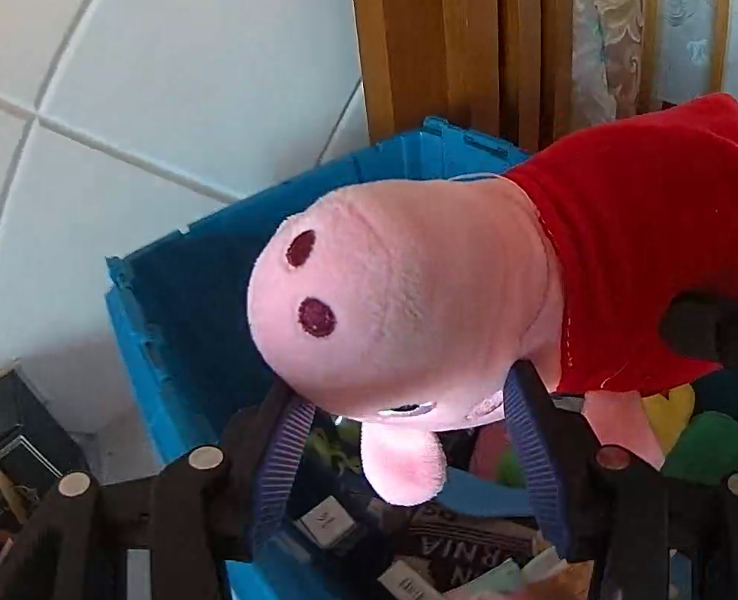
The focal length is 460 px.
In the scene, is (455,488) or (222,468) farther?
(455,488)

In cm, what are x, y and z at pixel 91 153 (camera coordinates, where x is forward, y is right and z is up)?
(45.0, -32.9, 16.0)

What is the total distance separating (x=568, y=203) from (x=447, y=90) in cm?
61.4

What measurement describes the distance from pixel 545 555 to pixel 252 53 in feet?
2.053

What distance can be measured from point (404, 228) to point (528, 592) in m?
0.287

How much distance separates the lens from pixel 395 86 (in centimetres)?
57.6

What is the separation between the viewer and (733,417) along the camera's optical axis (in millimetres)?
325

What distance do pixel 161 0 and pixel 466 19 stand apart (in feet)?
1.341

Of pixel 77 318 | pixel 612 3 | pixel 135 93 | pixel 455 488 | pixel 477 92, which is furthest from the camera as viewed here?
pixel 612 3

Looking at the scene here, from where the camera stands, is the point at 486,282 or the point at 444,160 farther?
the point at 444,160

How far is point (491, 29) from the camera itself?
58.7cm

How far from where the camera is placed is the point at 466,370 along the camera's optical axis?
3.92 inches

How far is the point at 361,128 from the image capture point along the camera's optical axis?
71.2 centimetres

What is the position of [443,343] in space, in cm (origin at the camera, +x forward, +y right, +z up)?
(9.2, 1.5, -0.9)

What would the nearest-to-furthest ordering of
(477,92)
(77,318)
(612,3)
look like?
1. (77,318)
2. (477,92)
3. (612,3)

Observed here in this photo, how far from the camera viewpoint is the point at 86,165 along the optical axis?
0.452 meters

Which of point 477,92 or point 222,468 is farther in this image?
point 477,92

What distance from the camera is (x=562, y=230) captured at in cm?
10.7

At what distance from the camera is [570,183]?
4.30 inches

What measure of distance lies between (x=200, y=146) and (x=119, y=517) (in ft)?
1.830

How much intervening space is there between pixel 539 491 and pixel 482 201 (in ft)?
0.215

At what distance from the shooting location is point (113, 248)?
52.1 centimetres

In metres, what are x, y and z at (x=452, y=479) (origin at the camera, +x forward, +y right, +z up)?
(0.354, 0.066, -0.148)
